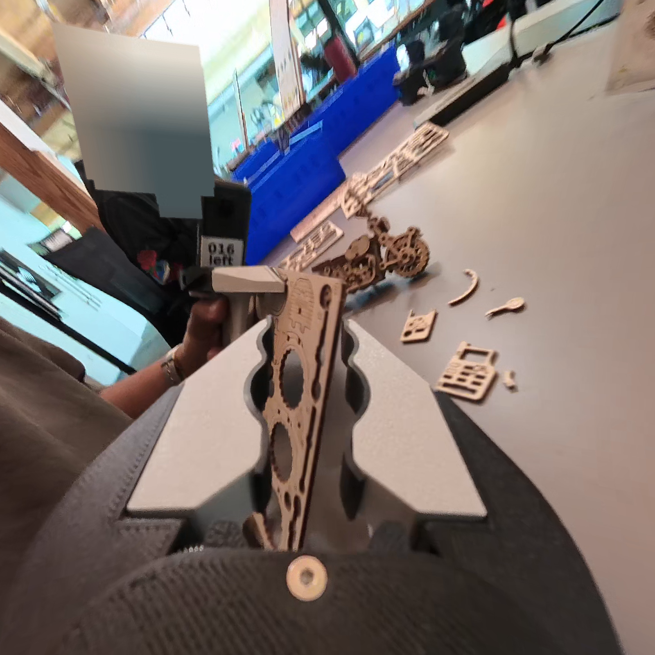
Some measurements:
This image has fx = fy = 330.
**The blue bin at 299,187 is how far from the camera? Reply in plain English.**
As far as I can tell, the blue bin at 299,187 is 64.9 cm from the camera.

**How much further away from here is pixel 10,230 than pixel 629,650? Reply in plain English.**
From the camera, pixel 10,230 is more distant than pixel 629,650 by 441.4 cm.

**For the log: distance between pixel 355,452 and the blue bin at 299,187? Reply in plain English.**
The actual distance between pixel 355,452 and the blue bin at 299,187 is close to 64.8 cm.

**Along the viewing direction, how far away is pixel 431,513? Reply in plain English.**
From the lens, pixel 431,513 is about 6.2 cm away.

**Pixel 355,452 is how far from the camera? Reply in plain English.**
Measured from the camera, pixel 355,452 is 7.3 cm away.

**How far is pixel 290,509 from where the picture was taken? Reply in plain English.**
The distance between the lens and pixel 290,509 is 16.0 cm.

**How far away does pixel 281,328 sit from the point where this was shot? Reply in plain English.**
The range from the camera to pixel 281,328 is 19.0 cm.

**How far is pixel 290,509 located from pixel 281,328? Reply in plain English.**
distance from pixel 290,509 to pixel 281,328 is roughly 9.7 cm

